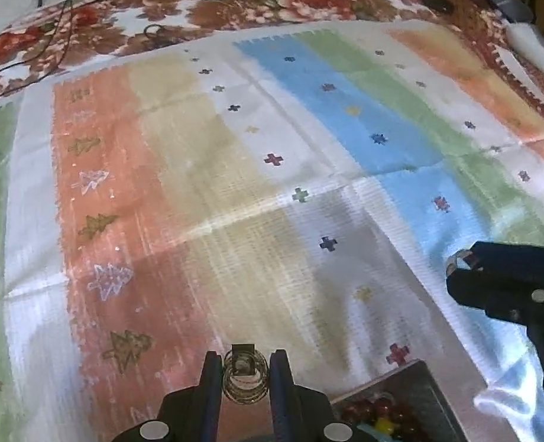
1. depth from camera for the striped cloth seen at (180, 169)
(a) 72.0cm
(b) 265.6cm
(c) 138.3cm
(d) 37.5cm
(d) 37.5cm
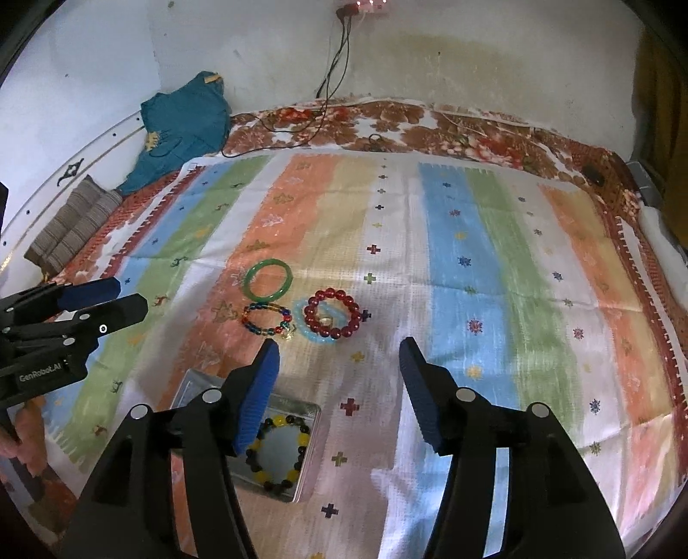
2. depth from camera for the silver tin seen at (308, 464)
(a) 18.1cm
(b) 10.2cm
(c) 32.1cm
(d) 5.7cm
(a) 18.1cm
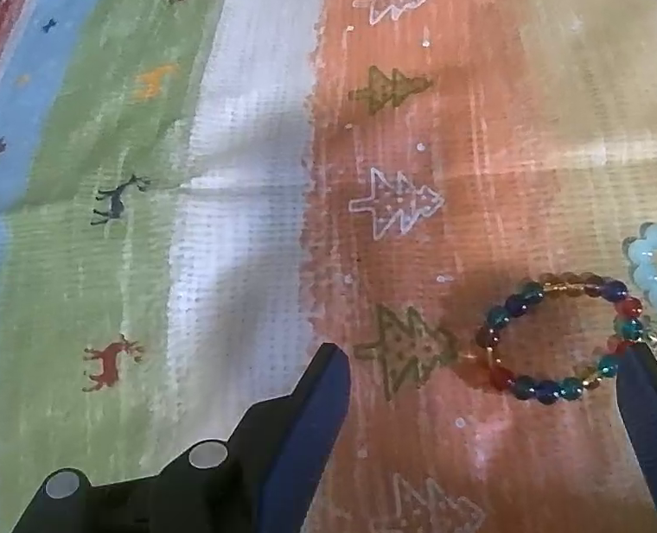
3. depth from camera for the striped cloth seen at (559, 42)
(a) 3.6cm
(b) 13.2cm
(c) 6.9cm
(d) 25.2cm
(d) 25.2cm
